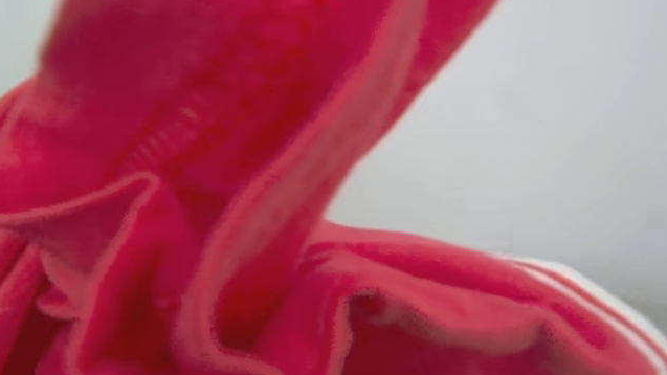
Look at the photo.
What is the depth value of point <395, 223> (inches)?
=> 25.7 in
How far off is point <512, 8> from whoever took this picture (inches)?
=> 19.7 in
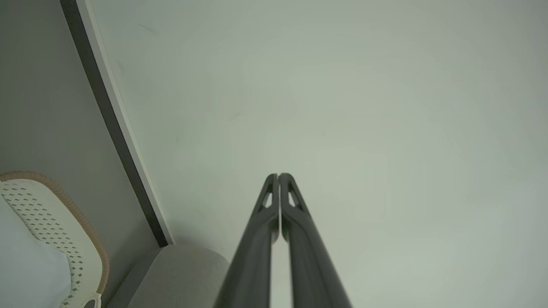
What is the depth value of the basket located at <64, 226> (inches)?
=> 14.4 in
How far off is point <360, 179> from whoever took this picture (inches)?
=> 25.9 in
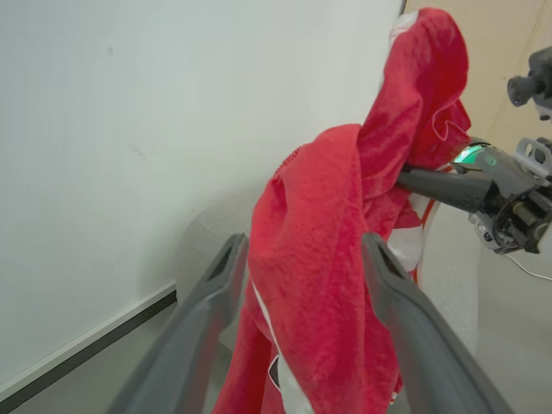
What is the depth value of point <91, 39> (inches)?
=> 17.5 in
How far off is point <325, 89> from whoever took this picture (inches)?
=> 42.7 in
